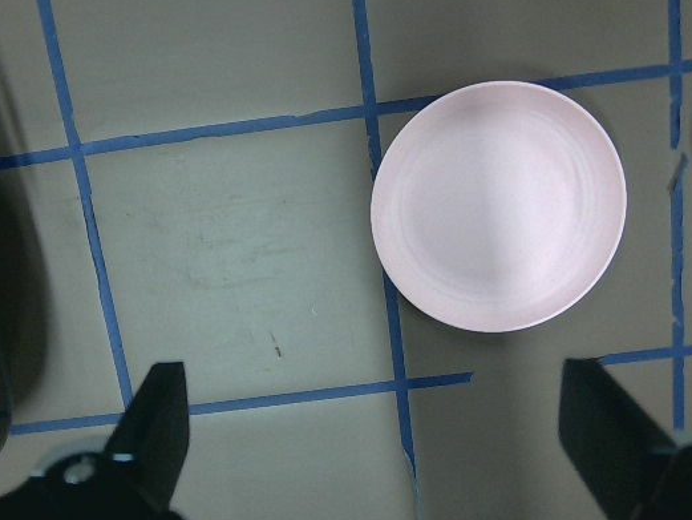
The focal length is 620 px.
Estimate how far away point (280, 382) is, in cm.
54.4
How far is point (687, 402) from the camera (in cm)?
54.4
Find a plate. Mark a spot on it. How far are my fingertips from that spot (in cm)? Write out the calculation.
Where the fingertips would meet: at (372, 374), depth ≈ 15.9 cm
Plate: at (498, 202), depth ≈ 50.6 cm
Forward = object depth - fingertip depth = 50.6 - 15.9 = 34.7 cm
Right of the fingertips ≈ 12.7 cm
Down from the fingertips ≈ -5.6 cm
Distance = √(forward² + right² + down²) = √(34.7² + 12.7² + (-5.6)²) = 37.4 cm
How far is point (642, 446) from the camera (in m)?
0.107
